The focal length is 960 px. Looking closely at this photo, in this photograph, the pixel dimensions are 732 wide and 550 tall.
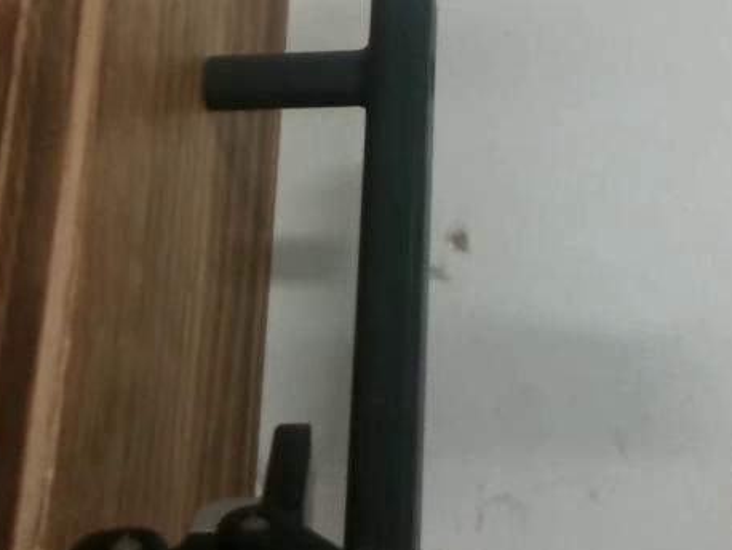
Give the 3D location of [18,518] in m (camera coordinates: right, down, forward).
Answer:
(-0.057, 0.040, 0.158)

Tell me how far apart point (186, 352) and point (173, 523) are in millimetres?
39

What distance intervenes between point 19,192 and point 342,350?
14.2 cm

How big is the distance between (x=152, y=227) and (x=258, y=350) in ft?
0.292

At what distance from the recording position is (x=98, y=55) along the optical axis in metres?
0.179

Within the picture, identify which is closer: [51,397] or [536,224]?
[51,397]

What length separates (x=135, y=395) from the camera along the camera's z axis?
198mm

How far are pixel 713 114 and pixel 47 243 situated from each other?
20.1 cm

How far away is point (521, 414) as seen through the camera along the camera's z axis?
10.82 inches

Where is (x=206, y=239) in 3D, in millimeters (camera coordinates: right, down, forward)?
(-40, -9, 240)

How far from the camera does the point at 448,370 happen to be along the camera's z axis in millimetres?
282

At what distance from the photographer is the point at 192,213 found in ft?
0.752

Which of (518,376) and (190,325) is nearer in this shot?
(190,325)

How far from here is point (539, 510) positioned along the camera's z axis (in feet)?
0.877

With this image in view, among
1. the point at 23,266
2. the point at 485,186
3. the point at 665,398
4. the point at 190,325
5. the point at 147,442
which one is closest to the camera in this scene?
the point at 23,266

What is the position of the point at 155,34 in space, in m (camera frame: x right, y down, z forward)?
(-0.044, -0.051, 0.205)

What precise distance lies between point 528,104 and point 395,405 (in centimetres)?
13.0

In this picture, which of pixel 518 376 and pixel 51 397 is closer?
pixel 51 397

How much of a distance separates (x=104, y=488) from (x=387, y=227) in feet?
0.267

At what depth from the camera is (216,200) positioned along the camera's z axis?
0.808ft

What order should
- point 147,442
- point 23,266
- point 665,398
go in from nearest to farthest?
point 23,266 < point 147,442 < point 665,398

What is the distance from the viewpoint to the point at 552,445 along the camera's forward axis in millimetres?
271

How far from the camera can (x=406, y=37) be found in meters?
0.225
